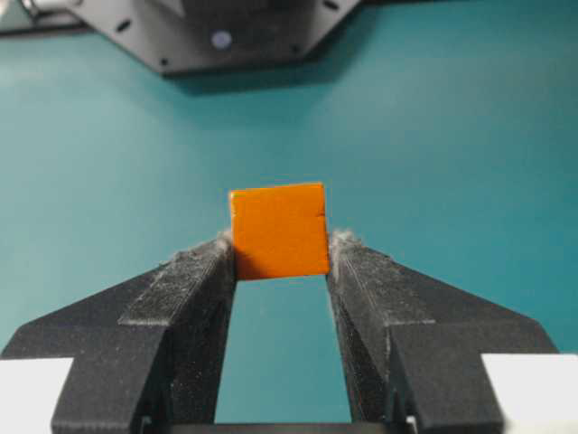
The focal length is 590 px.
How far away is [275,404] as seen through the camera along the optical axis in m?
0.27

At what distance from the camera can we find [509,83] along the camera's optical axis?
34.1 cm

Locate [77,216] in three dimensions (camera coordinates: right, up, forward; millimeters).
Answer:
(-111, 5, 313)

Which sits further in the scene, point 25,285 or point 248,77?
point 248,77

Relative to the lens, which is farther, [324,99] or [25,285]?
[324,99]

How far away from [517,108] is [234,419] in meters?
0.23

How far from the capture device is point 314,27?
1.094 feet

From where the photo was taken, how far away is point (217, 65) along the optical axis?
0.33 metres

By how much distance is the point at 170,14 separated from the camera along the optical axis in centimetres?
34.2

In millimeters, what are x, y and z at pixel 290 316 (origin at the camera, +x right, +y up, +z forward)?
(2, -45, 286)

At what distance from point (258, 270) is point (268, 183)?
16.7 cm

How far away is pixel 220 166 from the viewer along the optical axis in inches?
12.73

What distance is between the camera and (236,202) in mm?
156

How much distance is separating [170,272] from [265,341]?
0.17 metres

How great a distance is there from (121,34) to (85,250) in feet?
0.42

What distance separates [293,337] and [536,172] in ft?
0.52

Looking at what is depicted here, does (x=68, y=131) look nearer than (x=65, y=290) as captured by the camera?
No

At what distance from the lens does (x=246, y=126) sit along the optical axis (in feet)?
1.10

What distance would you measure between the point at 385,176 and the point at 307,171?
0.138ft

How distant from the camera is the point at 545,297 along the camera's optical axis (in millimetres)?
287

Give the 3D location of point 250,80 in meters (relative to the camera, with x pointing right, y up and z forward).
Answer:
(-0.021, 0.086, 0.347)
